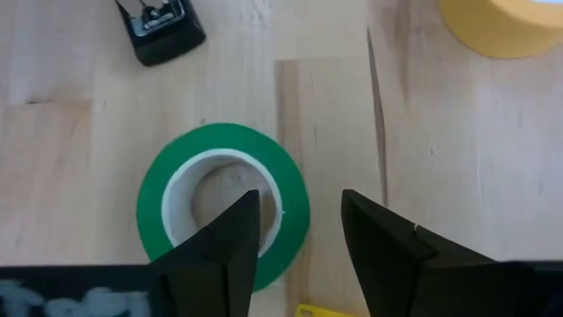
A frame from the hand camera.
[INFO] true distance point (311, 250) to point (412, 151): 61 mm.
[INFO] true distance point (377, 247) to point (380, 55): 90 mm.
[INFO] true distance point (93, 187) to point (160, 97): 51 mm.
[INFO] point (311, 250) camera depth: 120 mm.
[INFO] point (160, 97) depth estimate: 133 mm.
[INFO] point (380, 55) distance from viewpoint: 130 mm.
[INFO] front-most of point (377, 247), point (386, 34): Point (377, 247).
